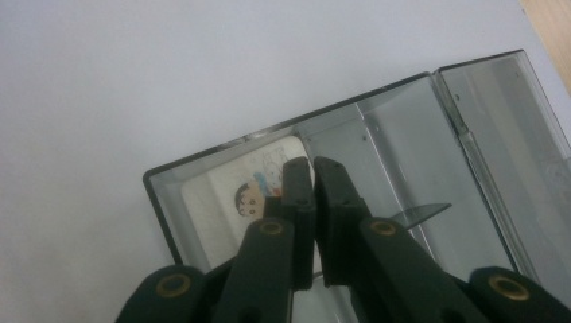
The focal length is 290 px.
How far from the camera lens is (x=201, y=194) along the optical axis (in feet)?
0.412

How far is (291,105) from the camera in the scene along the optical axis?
6.24 inches

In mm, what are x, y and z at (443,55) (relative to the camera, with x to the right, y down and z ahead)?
(104, -69, 190)

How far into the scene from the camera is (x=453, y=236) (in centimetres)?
16.6

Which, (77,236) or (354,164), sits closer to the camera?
(77,236)

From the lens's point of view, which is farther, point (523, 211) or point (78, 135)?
point (523, 211)

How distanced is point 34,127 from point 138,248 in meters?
0.070

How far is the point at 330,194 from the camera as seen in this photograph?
8.0 cm

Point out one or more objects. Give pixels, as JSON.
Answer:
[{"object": "clear smoky plastic case", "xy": [403, 135]}]

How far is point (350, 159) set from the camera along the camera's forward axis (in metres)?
0.161

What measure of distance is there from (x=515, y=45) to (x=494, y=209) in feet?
0.481

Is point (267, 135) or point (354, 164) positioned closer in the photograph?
point (267, 135)

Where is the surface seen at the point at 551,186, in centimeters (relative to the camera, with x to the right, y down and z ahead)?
(18.1, 1.7, 19.8)

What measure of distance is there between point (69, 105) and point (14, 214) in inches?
2.00

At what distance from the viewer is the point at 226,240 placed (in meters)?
0.112

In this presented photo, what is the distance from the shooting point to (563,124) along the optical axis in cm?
21.0

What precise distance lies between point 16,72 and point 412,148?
0.647ft

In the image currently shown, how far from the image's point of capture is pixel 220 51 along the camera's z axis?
6.01 inches
